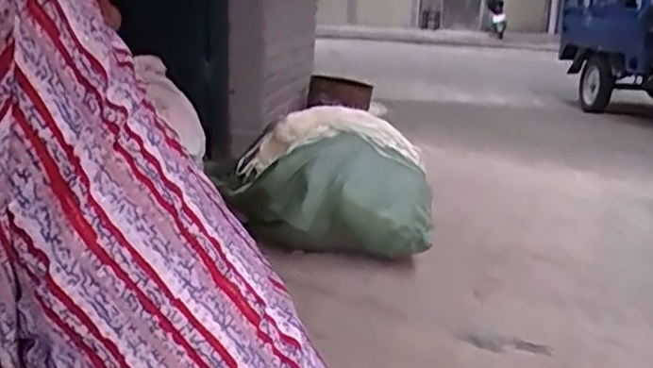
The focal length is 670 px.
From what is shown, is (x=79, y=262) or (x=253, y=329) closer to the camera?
(x=79, y=262)

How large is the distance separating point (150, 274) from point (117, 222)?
0.74 inches

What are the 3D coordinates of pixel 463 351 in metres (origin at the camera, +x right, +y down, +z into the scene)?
(0.302, 0.368, 1.468)

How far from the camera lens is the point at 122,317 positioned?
202 mm

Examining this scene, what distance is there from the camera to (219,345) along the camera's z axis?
21.4 cm

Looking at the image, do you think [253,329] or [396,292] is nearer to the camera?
[253,329]

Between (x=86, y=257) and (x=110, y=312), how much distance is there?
0.019 m

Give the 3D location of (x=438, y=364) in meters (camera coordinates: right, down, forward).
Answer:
(0.231, 0.373, 1.379)

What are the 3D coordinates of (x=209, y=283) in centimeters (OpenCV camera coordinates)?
(-3.8, 3.2, 21.6)

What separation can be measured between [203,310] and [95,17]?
0.329ft

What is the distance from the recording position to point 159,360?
0.677ft

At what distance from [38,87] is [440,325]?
136.2cm

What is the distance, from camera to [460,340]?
1483mm

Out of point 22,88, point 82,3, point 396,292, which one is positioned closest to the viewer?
point 22,88

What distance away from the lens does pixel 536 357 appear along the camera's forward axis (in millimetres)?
1410

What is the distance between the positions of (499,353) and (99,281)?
1347 millimetres

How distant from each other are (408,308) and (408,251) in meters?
0.181

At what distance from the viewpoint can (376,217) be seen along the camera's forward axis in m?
1.749

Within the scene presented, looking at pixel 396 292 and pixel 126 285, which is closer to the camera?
pixel 126 285

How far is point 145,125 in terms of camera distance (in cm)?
21.9

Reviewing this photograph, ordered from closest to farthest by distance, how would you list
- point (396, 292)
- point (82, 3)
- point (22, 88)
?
point (22, 88) < point (82, 3) < point (396, 292)

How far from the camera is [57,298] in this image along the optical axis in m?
0.196

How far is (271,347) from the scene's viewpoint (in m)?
0.226
